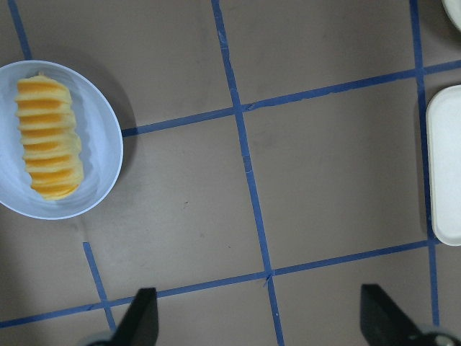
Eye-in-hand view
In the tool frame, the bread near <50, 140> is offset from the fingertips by 22.8 cm to the left, 6.9 cm up and 24.5 cm forward.
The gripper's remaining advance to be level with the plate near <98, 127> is 28.7 cm.
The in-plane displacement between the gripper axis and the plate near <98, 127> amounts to 18.7 cm to the left and 8.5 cm up.
